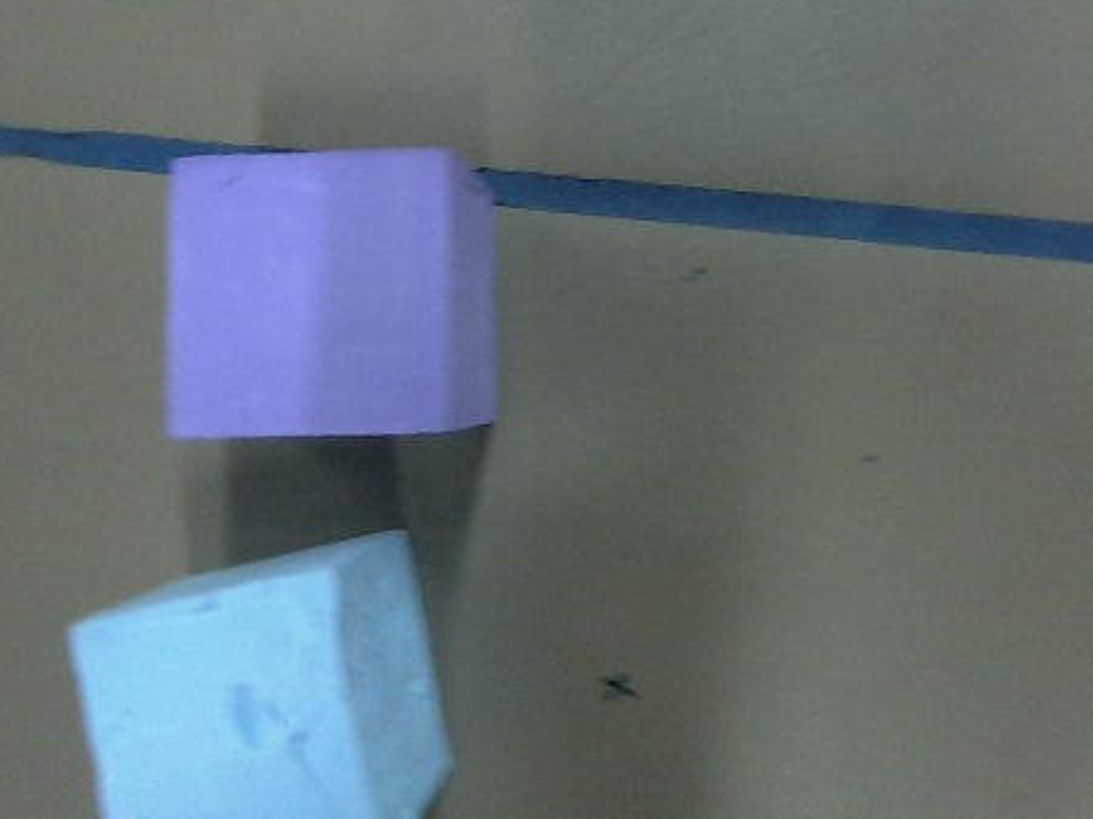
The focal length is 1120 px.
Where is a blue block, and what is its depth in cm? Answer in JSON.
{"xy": [262, 723], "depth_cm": 22.8}
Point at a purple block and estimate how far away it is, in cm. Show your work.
Pixel: (328, 270)
Edge pixels: (324, 154), (333, 432)
Span in the image = sqrt((333 - 324)^2 + (432 - 154)^2) = 278 px
Actual span ≈ 5.8 cm
Distance = focal length * actual span / span in the image = 1120 * 5.8 / 278 = 23.4 cm
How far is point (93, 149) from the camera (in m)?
0.300
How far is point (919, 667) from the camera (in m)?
0.279
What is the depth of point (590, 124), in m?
0.293
